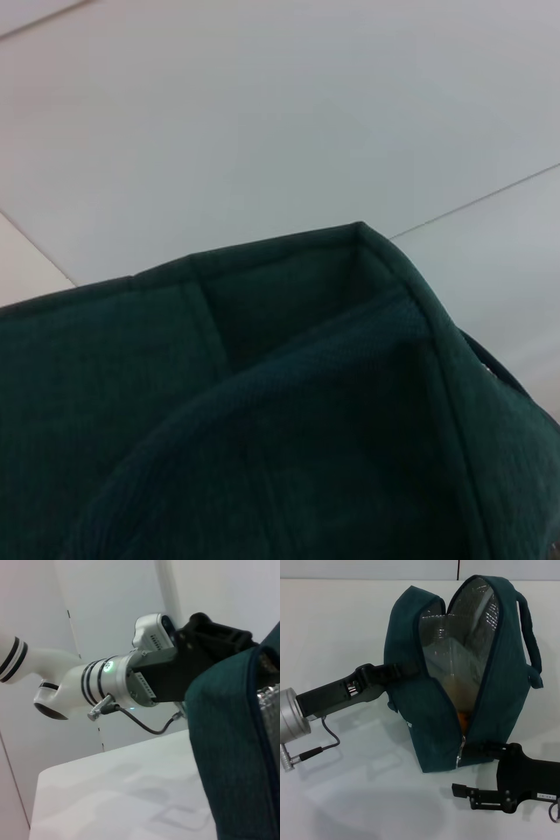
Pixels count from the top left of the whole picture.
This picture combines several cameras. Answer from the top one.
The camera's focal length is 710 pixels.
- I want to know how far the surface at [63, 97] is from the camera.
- approx. 17.3 in
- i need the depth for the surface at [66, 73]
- approx. 16.8 in
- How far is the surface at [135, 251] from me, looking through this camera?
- approx. 23.2 in
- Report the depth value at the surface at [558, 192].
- approx. 29.5 in
